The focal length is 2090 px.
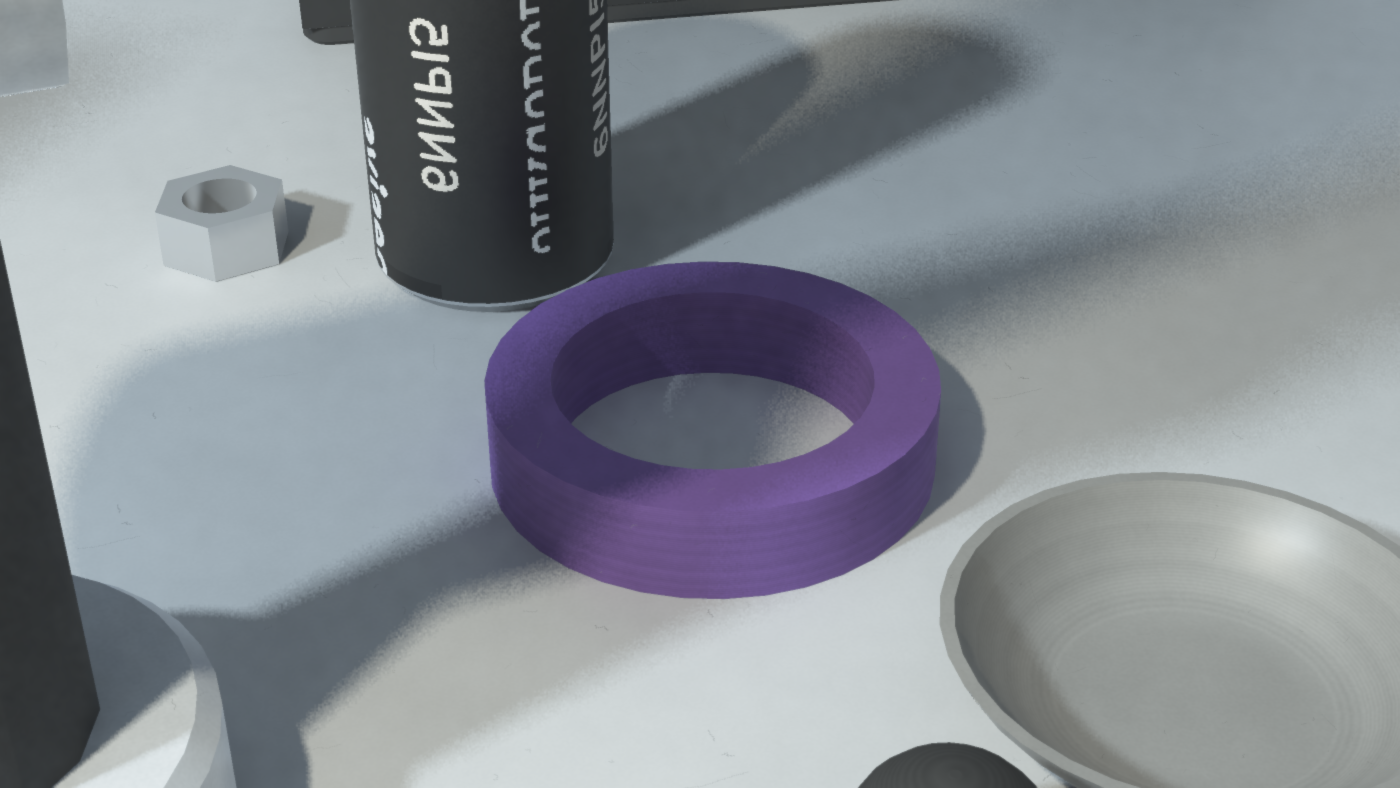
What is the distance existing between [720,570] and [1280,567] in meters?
0.120

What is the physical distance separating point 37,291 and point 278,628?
16.8 cm

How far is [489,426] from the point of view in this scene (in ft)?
1.584

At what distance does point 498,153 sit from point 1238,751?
0.237m

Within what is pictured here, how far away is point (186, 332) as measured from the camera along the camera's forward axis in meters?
0.553

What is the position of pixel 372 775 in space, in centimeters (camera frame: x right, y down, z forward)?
(-6.5, 7.6, 41.5)

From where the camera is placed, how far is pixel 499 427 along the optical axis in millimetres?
474

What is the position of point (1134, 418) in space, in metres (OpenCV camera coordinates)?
(0.108, 0.006, 0.519)

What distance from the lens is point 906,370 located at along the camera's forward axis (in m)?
0.493

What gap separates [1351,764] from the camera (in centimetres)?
40.8

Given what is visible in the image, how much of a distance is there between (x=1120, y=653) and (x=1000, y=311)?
0.145 m

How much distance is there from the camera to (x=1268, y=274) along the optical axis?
0.578 m

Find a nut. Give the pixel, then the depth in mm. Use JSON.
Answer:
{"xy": [222, 223], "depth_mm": 568}

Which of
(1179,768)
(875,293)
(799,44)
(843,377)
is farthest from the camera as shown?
(799,44)

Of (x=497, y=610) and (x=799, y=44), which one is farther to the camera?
(x=799, y=44)

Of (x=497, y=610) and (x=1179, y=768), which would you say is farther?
(x=497, y=610)

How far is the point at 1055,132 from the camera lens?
65.1 centimetres

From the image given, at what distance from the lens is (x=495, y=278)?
0.551m
